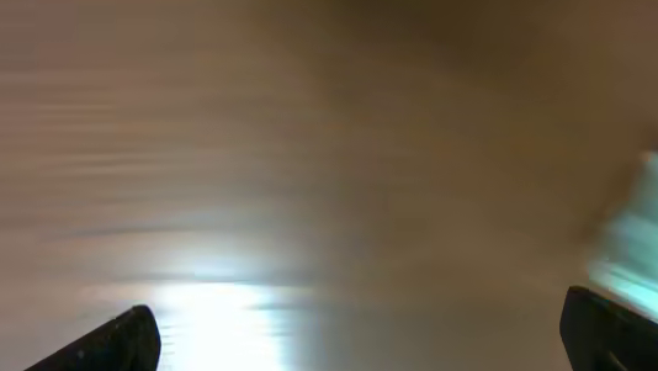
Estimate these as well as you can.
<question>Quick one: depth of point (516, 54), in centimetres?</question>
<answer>Roughly 20.0 cm from the viewpoint.</answer>
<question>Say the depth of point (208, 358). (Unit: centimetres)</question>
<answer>The depth is 23.0 cm.</answer>
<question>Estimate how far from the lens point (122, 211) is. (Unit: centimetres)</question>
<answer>I'd say 21.6 cm.</answer>
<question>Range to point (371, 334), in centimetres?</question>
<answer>22.7 cm, roughly.</answer>
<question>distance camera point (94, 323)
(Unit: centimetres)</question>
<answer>Somewhere near 22.8 cm.</answer>
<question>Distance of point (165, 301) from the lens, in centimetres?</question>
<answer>It's roughly 22.5 cm from the lens.</answer>
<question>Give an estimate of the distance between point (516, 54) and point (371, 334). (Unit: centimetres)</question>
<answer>Close to 17.1 cm.</answer>
